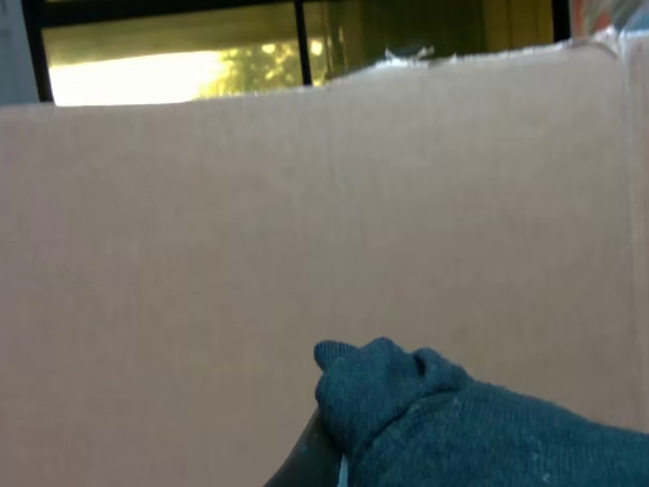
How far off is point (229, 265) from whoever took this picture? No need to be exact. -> 31 cm
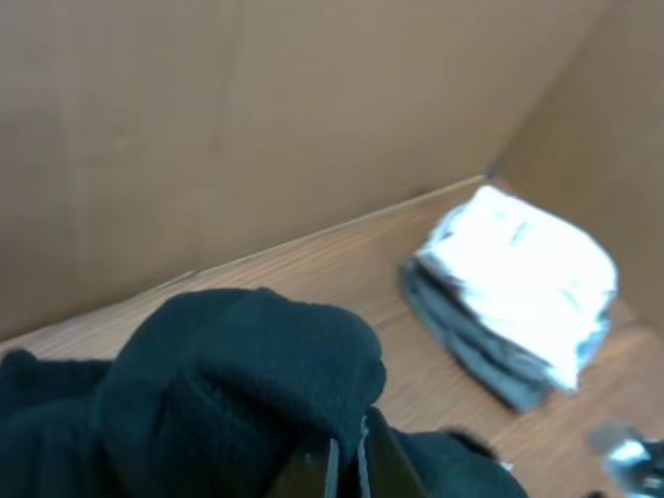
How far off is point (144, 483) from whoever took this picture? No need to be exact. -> 13 cm
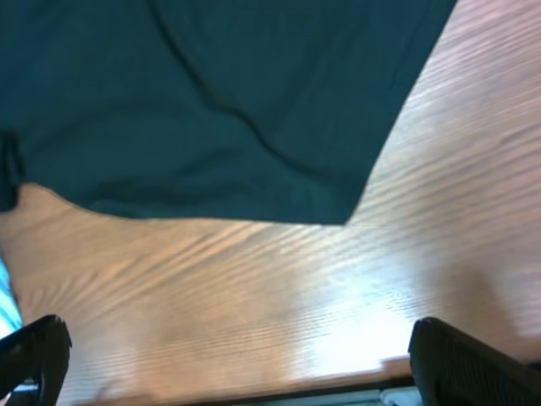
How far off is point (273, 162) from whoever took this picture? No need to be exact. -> 39 cm
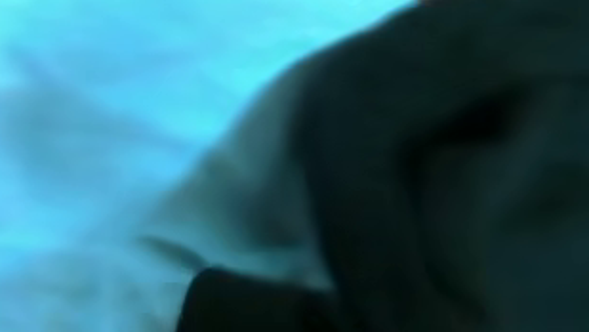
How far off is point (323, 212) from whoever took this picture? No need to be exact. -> 27 cm
